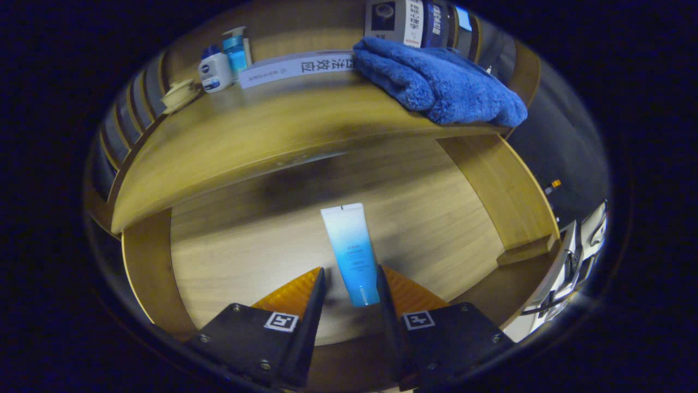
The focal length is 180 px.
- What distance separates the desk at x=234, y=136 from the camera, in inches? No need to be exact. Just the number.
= 4
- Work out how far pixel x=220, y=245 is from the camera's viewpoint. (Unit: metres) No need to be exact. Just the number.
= 0.17
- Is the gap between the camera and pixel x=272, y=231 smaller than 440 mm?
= yep
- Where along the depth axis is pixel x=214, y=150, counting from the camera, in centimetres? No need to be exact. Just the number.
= 10
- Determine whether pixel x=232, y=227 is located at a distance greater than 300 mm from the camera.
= nope
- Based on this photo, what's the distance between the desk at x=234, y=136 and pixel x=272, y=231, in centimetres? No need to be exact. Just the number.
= 13
